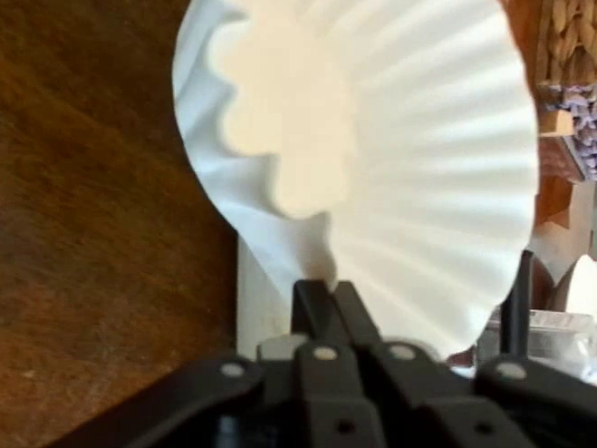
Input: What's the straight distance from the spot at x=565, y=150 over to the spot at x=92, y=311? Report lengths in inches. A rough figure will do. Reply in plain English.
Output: Best guess: 30 inches.
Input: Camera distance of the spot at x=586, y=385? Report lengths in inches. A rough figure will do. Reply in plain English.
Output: Depth: 5 inches.
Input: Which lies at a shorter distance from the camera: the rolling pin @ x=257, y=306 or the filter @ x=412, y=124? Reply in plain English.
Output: It looks like the filter is nearer.
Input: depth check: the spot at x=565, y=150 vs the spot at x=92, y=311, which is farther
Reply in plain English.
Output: The spot at x=565, y=150 is more distant.
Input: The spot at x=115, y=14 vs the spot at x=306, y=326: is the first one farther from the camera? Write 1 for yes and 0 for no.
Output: 1
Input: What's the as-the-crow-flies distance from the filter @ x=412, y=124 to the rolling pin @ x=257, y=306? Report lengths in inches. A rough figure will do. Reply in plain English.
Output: 4 inches or so.
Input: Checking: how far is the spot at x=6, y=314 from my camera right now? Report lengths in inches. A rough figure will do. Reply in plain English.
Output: Its depth is about 8 inches.
